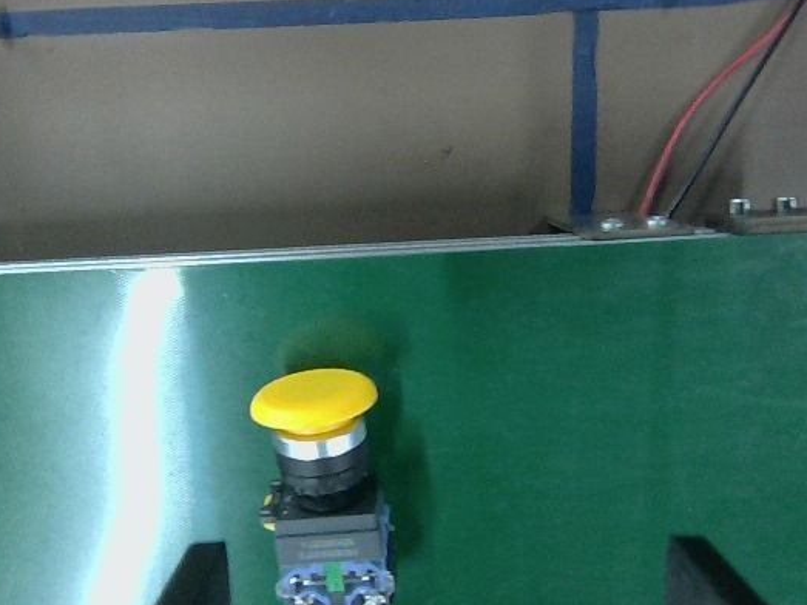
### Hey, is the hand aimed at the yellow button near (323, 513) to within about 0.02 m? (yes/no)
No.

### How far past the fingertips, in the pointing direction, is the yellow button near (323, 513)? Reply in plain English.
Approximately 0.060 m.

